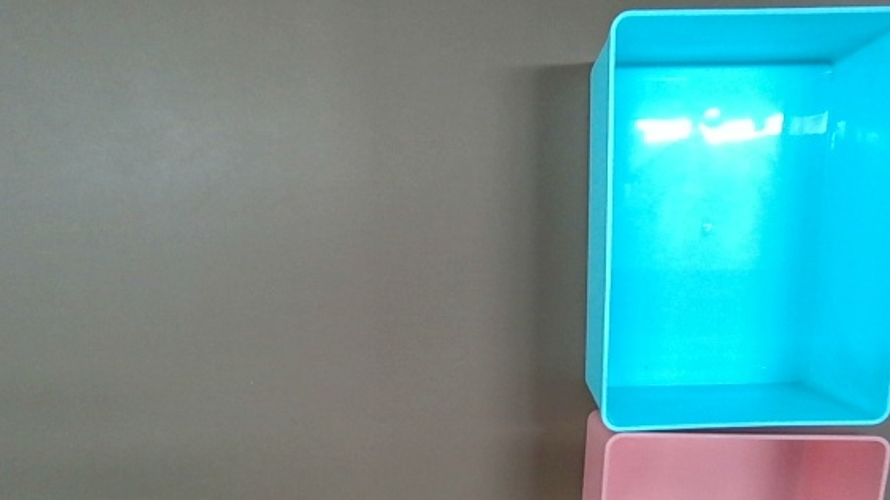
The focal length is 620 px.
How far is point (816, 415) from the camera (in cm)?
50.6
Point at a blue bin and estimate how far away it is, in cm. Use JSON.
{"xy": [759, 132], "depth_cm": 55.2}
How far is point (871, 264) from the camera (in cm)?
50.3
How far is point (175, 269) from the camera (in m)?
0.57
